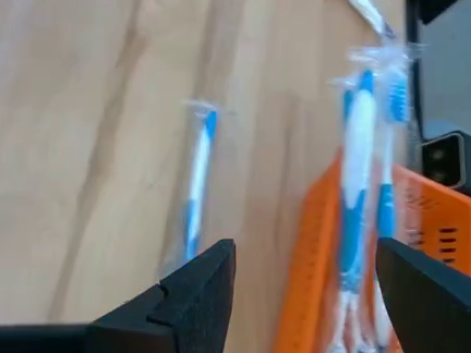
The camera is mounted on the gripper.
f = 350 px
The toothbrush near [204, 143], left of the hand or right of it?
Left.

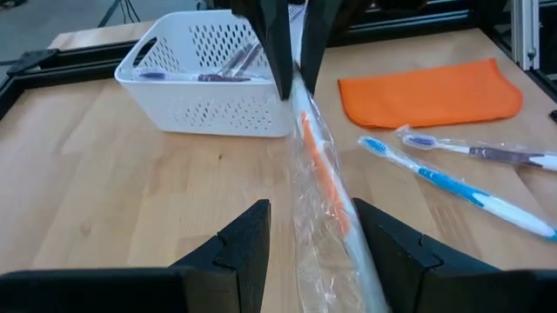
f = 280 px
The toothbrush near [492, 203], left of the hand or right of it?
Right.

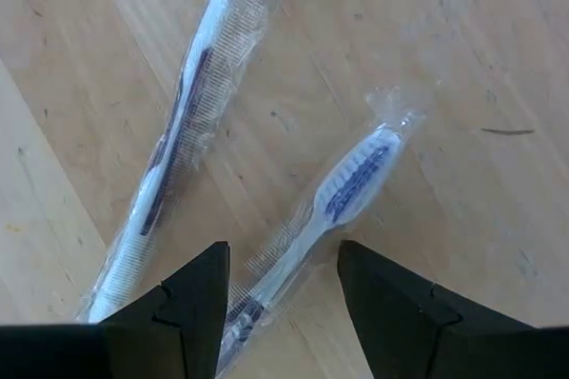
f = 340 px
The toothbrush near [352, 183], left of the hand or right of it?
Right.

